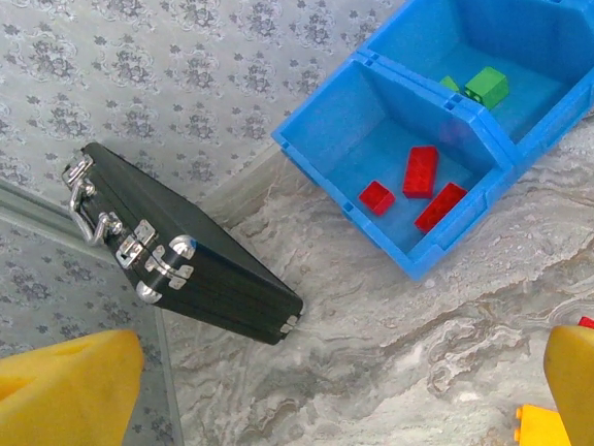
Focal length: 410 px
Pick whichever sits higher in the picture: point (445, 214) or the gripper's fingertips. point (445, 214)
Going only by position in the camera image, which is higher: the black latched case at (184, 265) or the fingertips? the black latched case at (184, 265)
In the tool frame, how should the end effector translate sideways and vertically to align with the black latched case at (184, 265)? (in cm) 13.0 left, then 12.4 down
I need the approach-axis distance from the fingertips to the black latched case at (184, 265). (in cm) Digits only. 21.0
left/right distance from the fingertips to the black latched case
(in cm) 13.0 left
